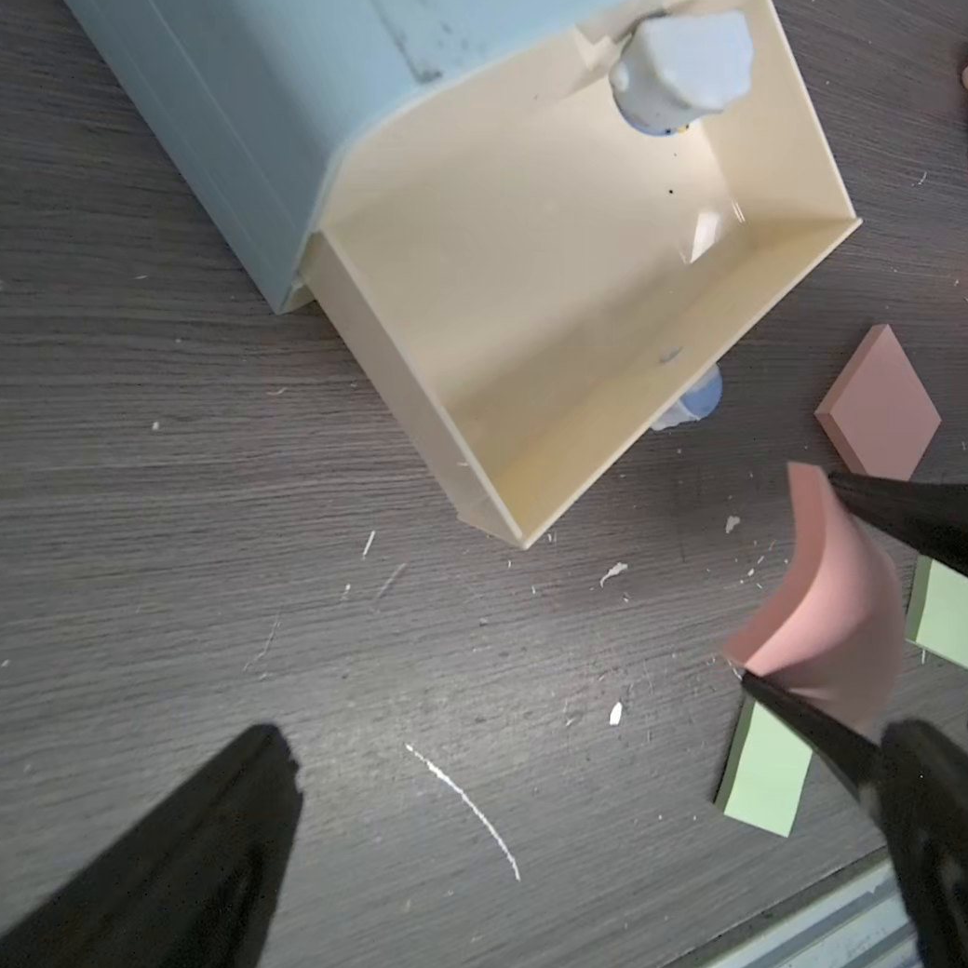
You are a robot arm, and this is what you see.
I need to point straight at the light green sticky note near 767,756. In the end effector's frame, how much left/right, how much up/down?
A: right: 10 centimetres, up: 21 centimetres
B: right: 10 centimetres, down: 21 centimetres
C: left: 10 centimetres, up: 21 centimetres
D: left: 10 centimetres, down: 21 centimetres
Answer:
B
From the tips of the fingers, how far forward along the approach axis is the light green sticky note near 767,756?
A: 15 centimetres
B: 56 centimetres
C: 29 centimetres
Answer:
A
